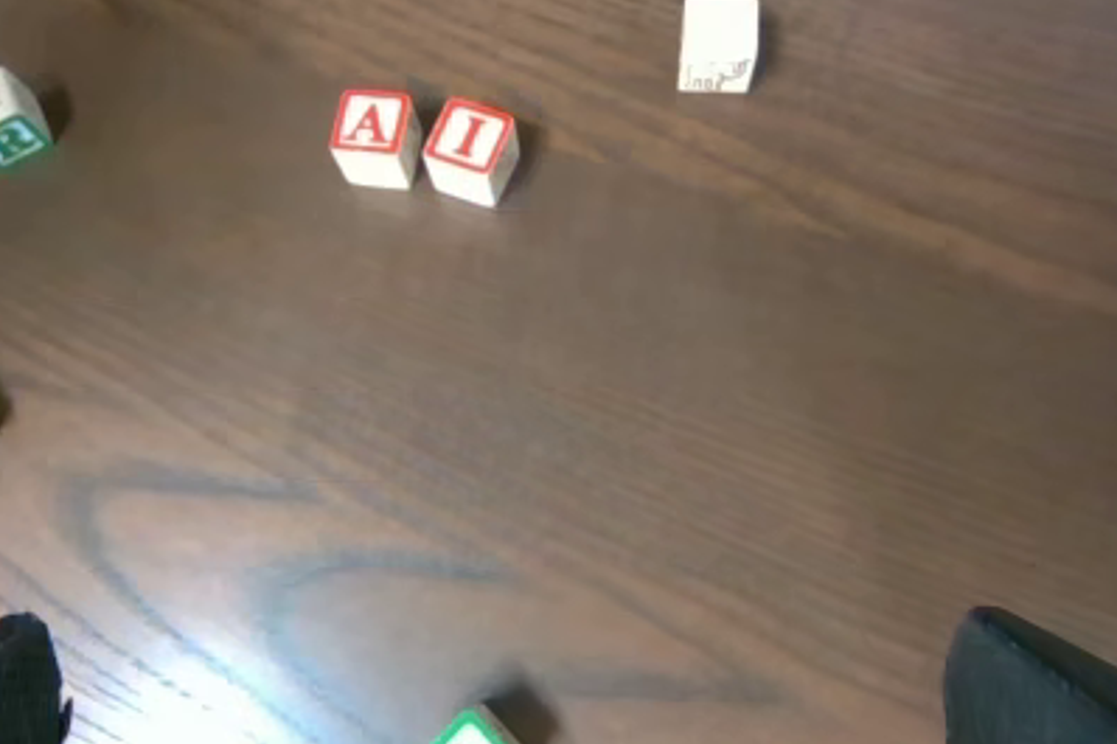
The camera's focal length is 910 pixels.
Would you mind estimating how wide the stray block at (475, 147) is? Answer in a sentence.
The real-world width of the stray block at (475, 147) is close to 3.6 centimetres.
